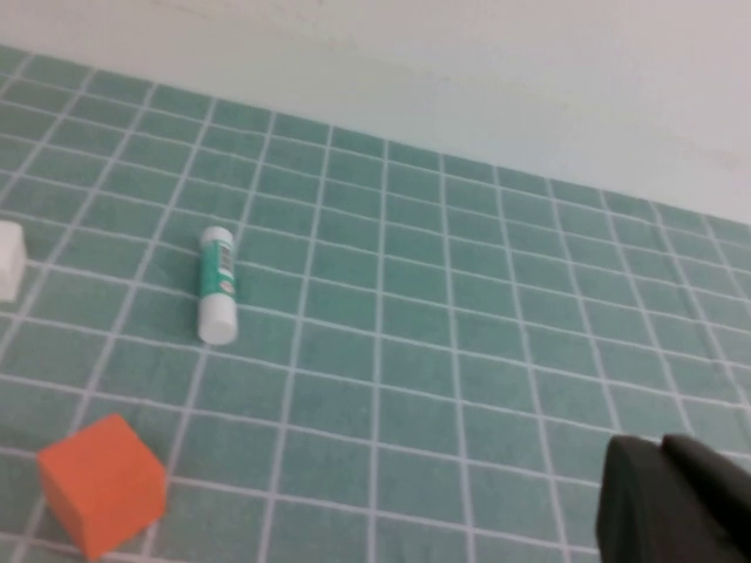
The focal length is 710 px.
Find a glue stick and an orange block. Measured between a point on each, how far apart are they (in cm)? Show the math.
Glue stick: at (217, 307), depth ≈ 39.9 cm
Orange block: at (102, 480), depth ≈ 28.7 cm
Offset in the image plane ≈ 7.0 cm
Depth offset = 39.9 - 28.7 = 11.2 cm
Total distance = √(offset in the image plane² + depth offset²) = √(7.0² + 11.2²) = 13.2 cm
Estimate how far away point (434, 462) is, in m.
0.38
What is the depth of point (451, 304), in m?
0.49
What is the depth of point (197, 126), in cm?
57.6
